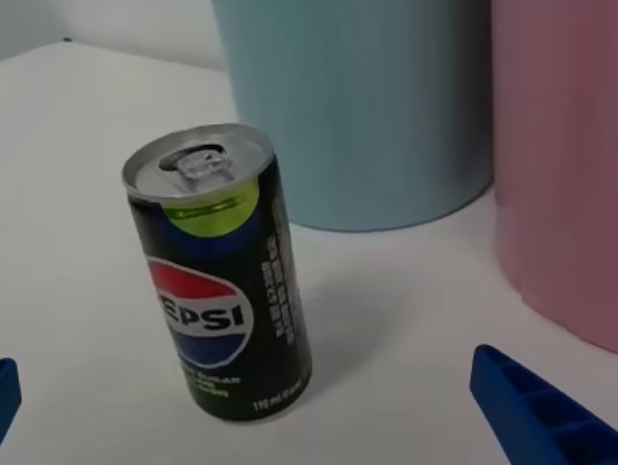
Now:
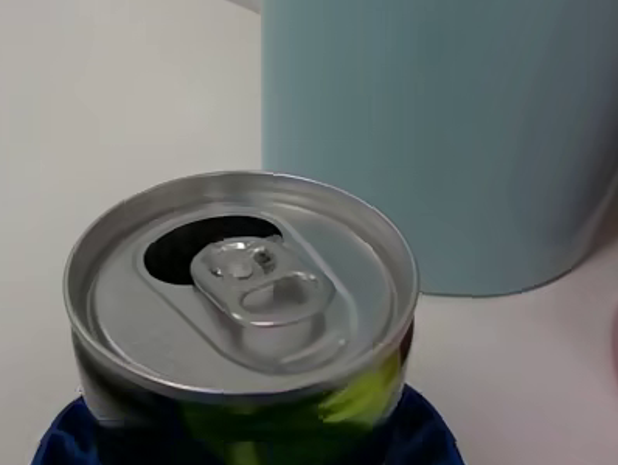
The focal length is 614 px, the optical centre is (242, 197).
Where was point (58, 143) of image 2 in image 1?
[106, 188]
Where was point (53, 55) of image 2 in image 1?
[93, 133]
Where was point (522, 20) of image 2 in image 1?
[368, 36]
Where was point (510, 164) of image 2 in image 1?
[393, 127]
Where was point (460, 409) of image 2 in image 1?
[389, 290]
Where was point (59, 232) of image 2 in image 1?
[115, 239]
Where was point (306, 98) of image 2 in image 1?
[262, 113]
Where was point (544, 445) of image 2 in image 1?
[444, 299]
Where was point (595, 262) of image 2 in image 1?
[492, 194]
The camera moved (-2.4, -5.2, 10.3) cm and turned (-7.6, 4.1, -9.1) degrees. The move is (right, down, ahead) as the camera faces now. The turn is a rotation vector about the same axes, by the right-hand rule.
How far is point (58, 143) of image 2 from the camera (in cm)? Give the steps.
Same point in image 1: (106, 188)
Lens distortion: small
Without the rotation = (106, 188) rotated by (7.6, -4.1, 9.1) degrees = (67, 79)
Disparity in y = 79 - 143 = -64 px
Pixels from centre = 79 - 197 = -118 px
Depth = (focal length * move down - pixels from centre * move ahead) / disparity = (614 * (-5.2) - (-118) * 10.3) / (-64) = (-3192.8 - (-1215.4)) / (-64) = -1977.4 / (-64) = 30.9 cm
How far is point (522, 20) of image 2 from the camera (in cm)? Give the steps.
Same point in image 1: (368, 36)
Lens distortion: small
Without the rotation = (368, 36) rotated by (7.6, -4.1, 9.1) degrees = (358, -32)
Disparity in x = 358 - 522 = -164 px
Pixels from centre = 358 - 242 = 116 px
Depth = (focal length * move right - pixels from centre * move ahead) / disparity = (614 * (-2.4) - 116 * 10.3) / (-164) = (-1473.6 - 1194.8) / (-164) = -2668.4 / (-164) = 16.3 cm
